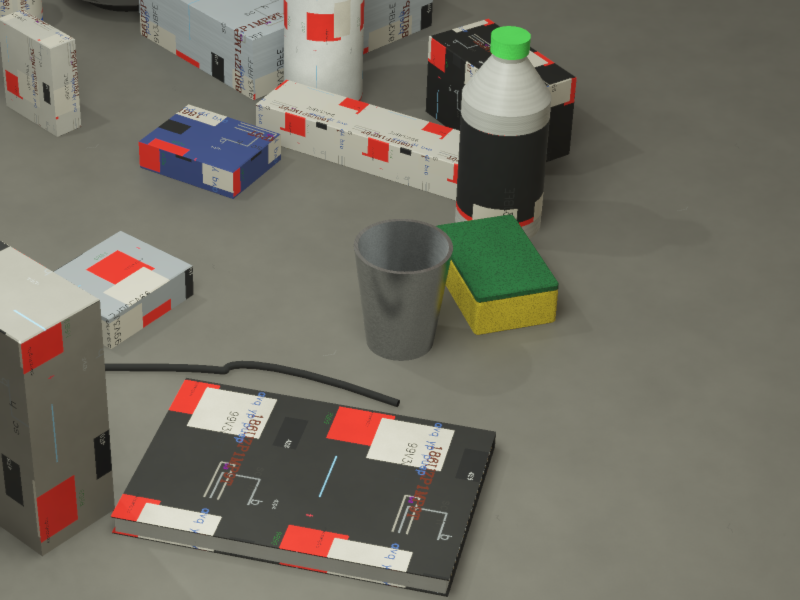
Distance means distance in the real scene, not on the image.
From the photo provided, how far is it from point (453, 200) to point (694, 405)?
0.312 metres

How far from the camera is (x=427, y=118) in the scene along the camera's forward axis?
67.34 inches

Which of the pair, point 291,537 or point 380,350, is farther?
point 380,350

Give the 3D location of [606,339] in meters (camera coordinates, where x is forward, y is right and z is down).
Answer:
(1.452, 0.154, 0.029)

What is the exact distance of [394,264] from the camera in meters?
1.437

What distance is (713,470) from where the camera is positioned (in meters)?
1.332

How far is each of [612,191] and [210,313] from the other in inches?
14.55

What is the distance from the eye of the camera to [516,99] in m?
1.483

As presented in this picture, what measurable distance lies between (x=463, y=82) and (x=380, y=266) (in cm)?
28.0

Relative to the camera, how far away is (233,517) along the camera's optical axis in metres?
1.257

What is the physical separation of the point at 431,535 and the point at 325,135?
488 millimetres

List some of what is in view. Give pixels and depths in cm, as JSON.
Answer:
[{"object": "bottle", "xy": [504, 135], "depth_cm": 149.3}]

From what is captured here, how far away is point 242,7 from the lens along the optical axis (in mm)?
1740

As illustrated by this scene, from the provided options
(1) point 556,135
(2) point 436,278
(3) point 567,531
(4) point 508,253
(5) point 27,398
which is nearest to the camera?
(5) point 27,398

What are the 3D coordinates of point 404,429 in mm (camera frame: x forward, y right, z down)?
(1335, 3, 89)

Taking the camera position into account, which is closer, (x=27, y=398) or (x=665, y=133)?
(x=27, y=398)

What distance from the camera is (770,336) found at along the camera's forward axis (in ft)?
4.794

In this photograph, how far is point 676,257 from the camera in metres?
1.544
